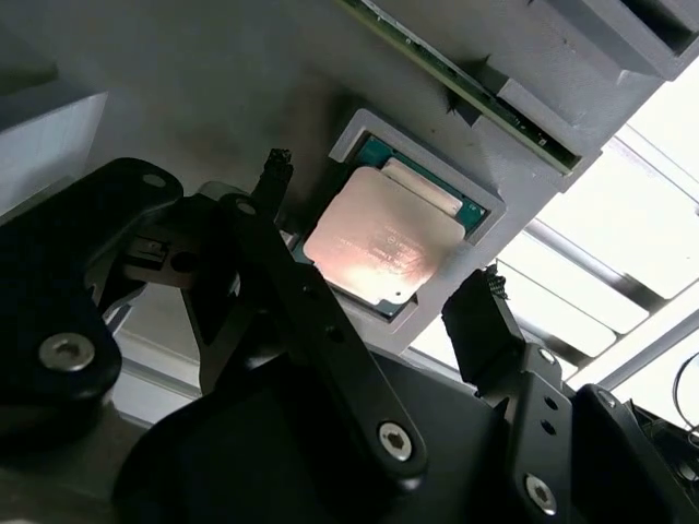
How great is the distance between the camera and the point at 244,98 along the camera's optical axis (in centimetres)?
13.3

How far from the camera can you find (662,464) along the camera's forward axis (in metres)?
0.09

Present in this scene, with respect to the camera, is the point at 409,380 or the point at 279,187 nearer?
the point at 409,380

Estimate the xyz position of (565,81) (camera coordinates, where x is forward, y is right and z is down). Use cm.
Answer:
(12.7, 6.4, -5.3)

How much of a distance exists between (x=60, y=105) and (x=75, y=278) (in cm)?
7.9

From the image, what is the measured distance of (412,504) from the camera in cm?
6.1

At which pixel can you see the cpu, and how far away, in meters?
(382, 246), 0.143 meters

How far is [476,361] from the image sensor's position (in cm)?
12.7

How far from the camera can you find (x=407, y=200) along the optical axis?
0.14m

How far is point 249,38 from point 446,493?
12.3cm

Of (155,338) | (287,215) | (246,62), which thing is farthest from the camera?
(155,338)

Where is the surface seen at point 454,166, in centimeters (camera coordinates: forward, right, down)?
(14.2, 3.5, -3.1)

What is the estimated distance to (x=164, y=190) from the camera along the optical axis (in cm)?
9.9

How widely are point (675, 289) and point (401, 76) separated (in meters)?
0.14

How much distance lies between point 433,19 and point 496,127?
3.6 centimetres

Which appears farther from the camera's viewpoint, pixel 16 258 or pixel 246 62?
pixel 246 62

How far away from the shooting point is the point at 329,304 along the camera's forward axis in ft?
0.29

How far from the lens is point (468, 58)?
0.12m
